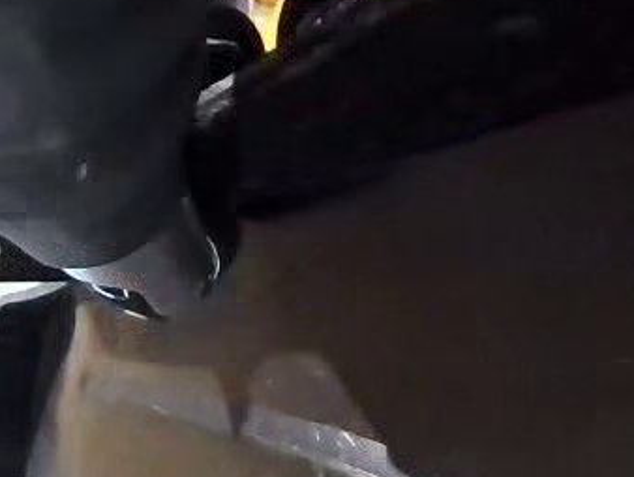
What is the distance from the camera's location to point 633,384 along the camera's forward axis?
0.079 metres

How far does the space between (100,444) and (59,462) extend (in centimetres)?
2.3

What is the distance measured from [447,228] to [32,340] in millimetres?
131

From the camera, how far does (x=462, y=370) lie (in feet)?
0.298

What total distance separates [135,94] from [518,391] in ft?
0.217

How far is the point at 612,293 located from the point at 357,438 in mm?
45

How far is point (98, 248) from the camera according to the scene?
77 millimetres

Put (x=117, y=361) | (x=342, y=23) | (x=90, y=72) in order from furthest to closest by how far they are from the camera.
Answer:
(x=117, y=361)
(x=342, y=23)
(x=90, y=72)

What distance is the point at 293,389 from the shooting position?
10.7 centimetres

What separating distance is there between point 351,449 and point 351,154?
0.050 meters

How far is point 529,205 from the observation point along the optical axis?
85 millimetres

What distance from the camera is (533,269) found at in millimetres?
86

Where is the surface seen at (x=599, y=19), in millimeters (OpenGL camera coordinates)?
(33, 27, -74)

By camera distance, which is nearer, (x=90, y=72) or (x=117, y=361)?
(x=90, y=72)

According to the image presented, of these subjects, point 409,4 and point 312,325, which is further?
point 312,325

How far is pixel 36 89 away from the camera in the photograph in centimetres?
5.2

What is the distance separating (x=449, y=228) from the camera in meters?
0.091

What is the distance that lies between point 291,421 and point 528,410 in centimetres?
4.1

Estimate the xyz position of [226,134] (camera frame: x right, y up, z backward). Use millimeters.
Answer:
(-15, 17, -89)

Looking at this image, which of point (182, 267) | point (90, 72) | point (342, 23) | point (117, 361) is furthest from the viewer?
point (117, 361)

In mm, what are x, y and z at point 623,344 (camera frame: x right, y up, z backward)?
(39, -14, -80)

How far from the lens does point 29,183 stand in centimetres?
6.2

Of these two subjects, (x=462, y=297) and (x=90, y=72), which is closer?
(x=90, y=72)
